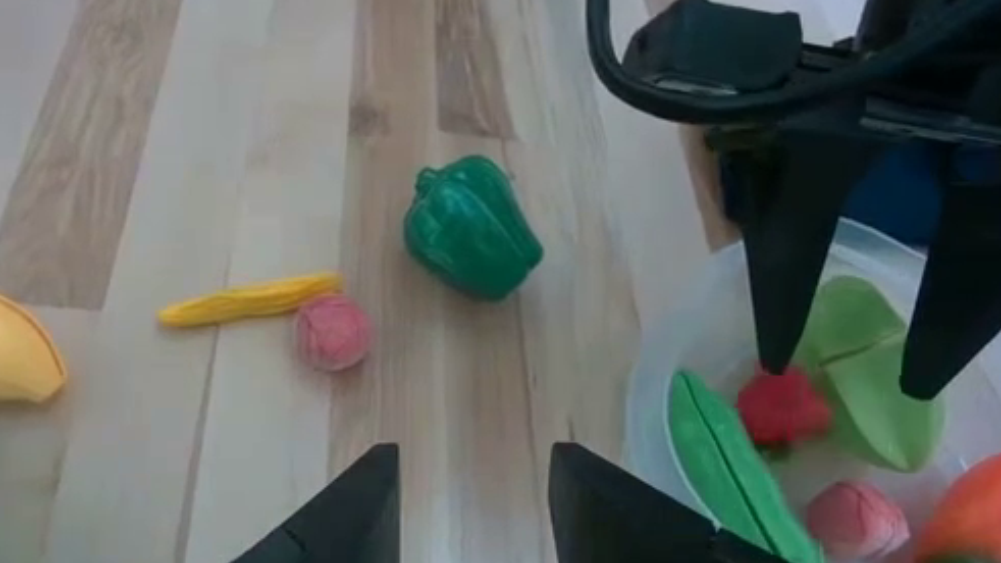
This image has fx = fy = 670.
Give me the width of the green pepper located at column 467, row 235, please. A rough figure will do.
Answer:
0.04m
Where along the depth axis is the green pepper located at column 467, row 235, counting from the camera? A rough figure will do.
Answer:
0.25m
